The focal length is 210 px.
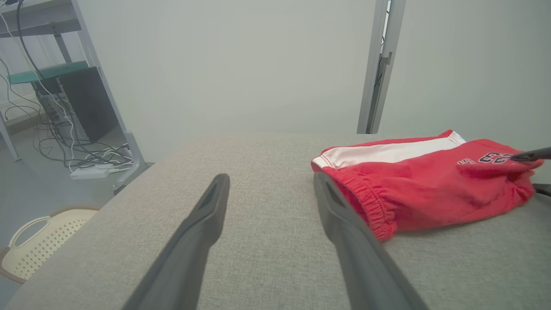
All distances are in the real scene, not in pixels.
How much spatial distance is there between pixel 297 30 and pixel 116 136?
167.5cm

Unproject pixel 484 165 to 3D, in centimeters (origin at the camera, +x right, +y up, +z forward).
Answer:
(24.1, -0.1, 23.5)

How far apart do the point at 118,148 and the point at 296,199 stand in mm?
1502

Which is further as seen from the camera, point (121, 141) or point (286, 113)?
point (121, 141)

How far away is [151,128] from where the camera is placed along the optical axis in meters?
0.898

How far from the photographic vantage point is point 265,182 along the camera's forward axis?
0.313 metres

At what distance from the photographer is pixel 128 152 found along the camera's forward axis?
1309 mm

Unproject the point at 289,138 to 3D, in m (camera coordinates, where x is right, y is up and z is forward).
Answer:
(0.031, 0.057, 0.458)

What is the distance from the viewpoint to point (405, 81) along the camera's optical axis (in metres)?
0.642

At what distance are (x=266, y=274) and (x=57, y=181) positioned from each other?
1.528 m

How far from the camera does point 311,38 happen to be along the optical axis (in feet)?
2.063

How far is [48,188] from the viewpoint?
108.2 centimetres

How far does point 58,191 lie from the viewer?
104.7cm

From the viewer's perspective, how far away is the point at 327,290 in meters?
0.182

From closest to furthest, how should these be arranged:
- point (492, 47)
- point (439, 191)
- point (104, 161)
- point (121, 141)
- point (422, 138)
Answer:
1. point (439, 191)
2. point (422, 138)
3. point (492, 47)
4. point (104, 161)
5. point (121, 141)

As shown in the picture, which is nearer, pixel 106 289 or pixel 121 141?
pixel 106 289

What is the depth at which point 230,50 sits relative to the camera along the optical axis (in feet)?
2.241

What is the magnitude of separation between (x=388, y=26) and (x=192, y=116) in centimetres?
72.1

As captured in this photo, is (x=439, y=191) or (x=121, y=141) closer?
(x=439, y=191)

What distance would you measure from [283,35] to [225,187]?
2.227 ft

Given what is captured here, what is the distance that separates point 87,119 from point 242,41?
1.542 metres

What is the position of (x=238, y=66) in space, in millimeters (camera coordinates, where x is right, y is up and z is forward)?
(-126, 329, 704)

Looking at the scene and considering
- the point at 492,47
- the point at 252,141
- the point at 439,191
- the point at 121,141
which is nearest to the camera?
the point at 439,191
